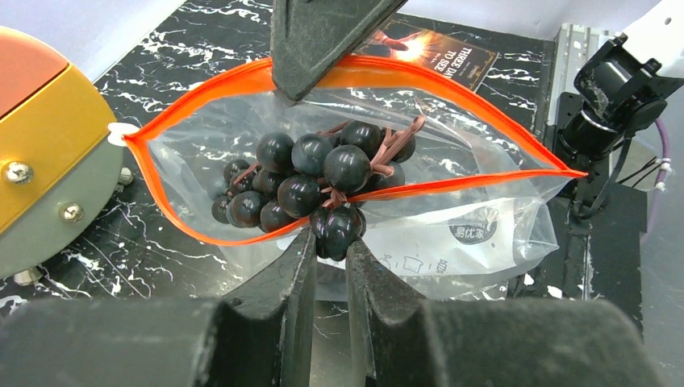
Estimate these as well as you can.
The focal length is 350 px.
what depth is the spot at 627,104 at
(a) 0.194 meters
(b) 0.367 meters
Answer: (b)
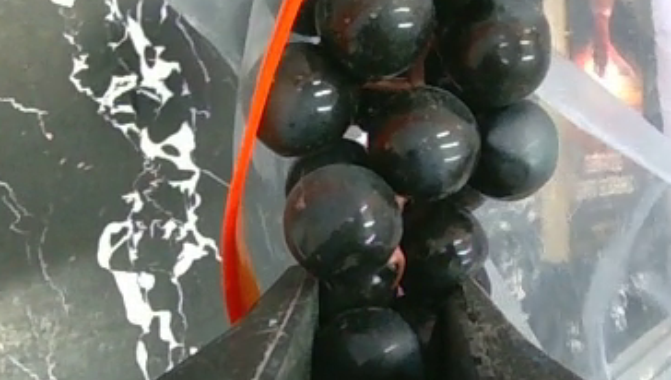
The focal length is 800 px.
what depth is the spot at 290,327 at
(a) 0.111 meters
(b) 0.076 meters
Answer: (a)
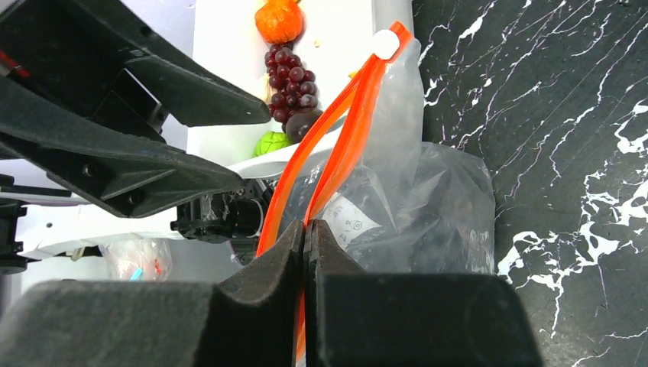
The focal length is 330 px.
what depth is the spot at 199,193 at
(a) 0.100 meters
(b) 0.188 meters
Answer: (b)
